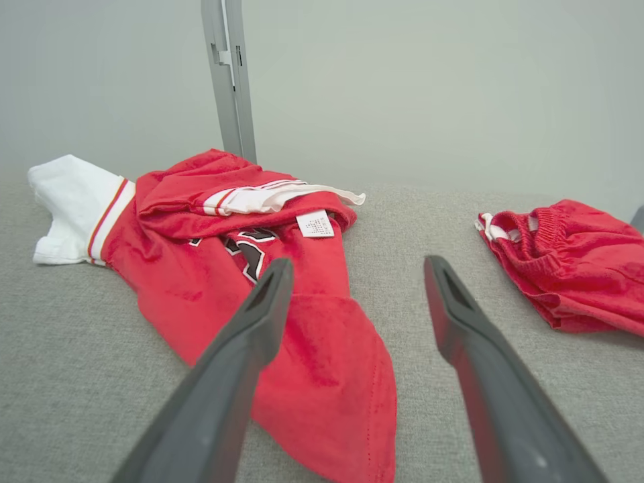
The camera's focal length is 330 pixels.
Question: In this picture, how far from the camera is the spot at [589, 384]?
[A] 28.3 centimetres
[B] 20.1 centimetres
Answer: B

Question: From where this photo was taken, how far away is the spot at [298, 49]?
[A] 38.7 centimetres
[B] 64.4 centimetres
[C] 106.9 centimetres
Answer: B

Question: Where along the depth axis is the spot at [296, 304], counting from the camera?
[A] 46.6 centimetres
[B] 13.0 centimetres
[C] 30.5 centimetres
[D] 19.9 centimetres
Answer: D

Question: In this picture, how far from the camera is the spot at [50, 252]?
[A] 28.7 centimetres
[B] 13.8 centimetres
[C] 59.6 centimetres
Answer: A

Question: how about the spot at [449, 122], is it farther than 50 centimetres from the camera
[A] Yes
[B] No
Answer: A

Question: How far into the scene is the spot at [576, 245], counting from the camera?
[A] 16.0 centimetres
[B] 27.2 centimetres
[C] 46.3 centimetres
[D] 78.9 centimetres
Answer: B

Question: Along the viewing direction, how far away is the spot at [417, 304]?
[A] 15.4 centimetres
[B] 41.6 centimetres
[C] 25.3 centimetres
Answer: C

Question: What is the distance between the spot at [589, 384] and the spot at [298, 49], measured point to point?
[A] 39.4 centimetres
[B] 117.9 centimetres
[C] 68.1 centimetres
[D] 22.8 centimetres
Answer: C

